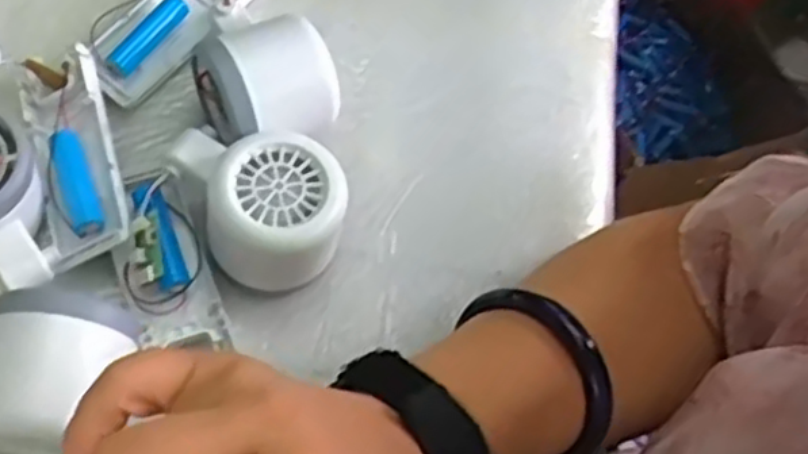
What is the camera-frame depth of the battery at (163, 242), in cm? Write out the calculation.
Edges: (140, 183), (173, 292)
Actual size across the line of sight: about 5.0 cm
Size in the image = sqrt((173 - 140)^2 + (292 - 183)^2) = 114 px
Focal length: about 880 px
Distance = focal length * actual size / size in the image = 880 * 5.0 / 114 = 38.6 cm
